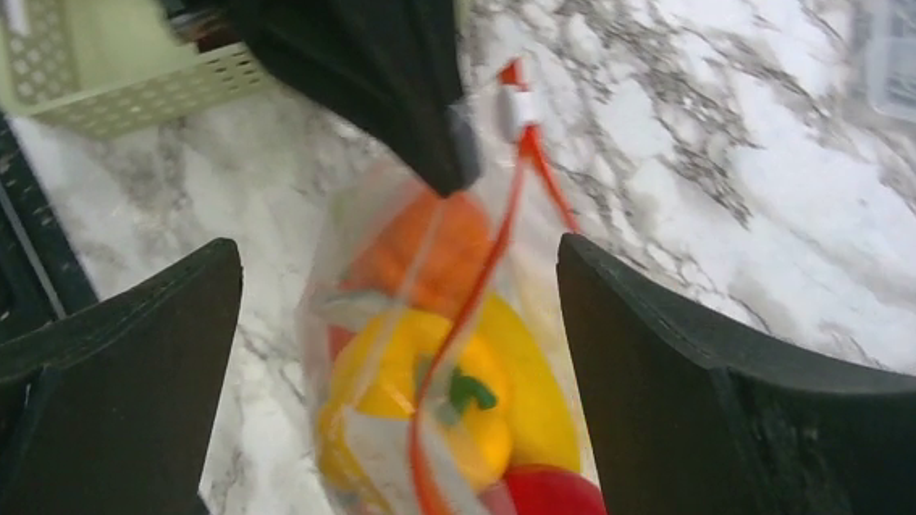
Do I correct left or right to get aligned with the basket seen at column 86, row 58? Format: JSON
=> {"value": "left"}
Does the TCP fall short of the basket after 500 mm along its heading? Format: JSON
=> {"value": false}
